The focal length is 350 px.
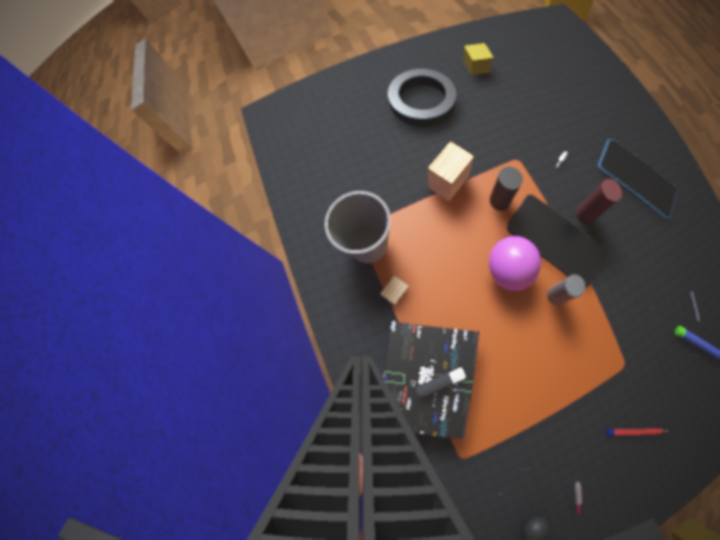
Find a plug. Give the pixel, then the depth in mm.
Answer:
(439, 383), 371 mm

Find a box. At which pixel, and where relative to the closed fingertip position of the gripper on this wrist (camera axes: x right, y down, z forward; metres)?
(426, 363), offset (0.076, 0.073, 0.274)

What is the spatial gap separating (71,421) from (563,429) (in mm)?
588

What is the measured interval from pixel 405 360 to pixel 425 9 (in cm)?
203.2

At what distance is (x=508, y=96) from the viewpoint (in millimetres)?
504

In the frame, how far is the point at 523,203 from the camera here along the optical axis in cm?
45.0

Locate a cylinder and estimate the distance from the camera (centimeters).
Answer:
(566, 290), 36.1 centimeters

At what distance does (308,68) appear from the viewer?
5.332 feet

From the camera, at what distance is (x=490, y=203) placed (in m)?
0.465

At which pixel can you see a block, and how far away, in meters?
[394,290], 0.449 meters

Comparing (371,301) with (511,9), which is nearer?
(371,301)

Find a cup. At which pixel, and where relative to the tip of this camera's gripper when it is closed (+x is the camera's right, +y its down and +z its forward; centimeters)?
(359, 225), offset (-0.1, -9.4, 35.8)

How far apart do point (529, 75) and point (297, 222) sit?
47.5cm

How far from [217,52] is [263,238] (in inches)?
54.05

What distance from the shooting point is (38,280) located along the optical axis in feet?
0.940

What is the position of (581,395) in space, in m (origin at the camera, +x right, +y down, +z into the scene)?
(0.294, 0.167, 0.387)

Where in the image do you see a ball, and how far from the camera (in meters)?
(515, 263), 0.380 meters

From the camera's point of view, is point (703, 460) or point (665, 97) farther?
point (665, 97)

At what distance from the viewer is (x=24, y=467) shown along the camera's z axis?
17.9 centimetres

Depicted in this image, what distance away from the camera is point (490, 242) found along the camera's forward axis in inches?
17.91

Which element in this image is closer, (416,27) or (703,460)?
(703,460)

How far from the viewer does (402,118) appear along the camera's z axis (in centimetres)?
51.3

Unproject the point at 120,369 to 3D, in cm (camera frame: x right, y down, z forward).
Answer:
(-30.9, 12.8, 37.3)
